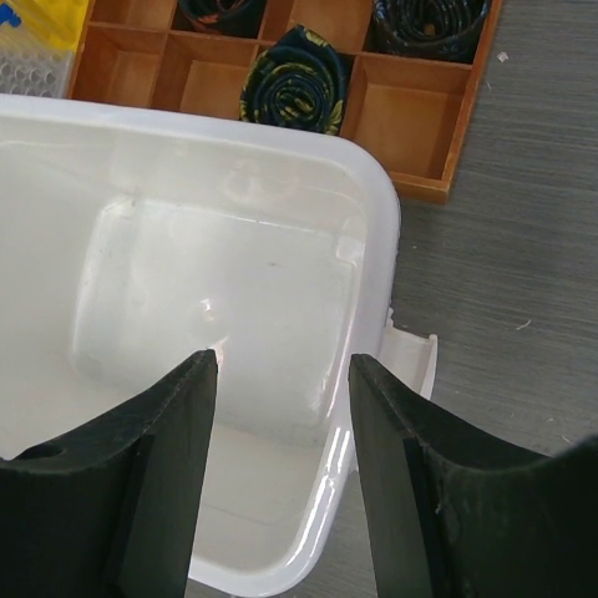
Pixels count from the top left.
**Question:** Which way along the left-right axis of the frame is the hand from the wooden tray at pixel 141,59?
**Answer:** Right

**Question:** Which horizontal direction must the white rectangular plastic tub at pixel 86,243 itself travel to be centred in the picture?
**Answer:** Right

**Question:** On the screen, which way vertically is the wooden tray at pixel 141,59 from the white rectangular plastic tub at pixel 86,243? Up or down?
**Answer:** Up

